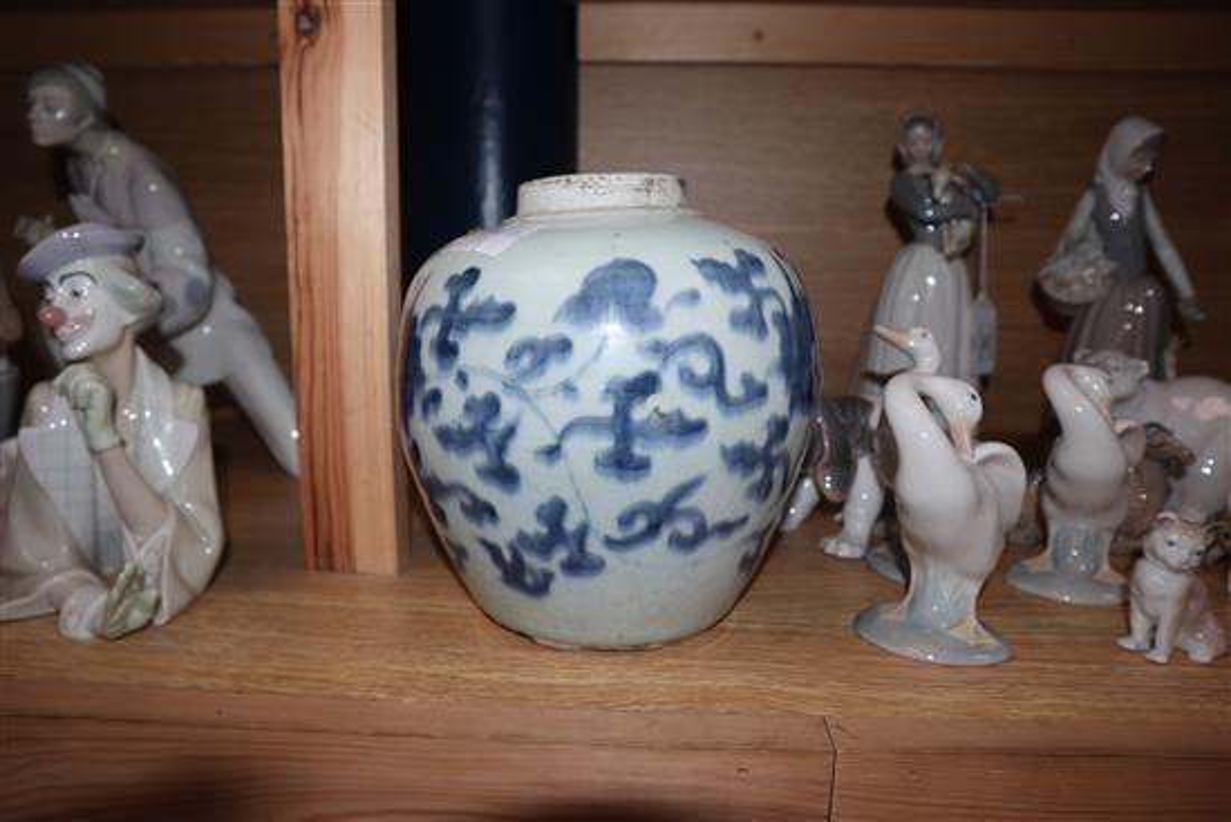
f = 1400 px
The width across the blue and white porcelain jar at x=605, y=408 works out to 6.8 inches.
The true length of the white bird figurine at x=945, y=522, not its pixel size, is 4.9 inches.
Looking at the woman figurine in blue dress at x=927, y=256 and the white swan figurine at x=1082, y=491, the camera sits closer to the white swan figurine.
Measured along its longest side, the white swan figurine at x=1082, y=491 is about 4.5 inches.
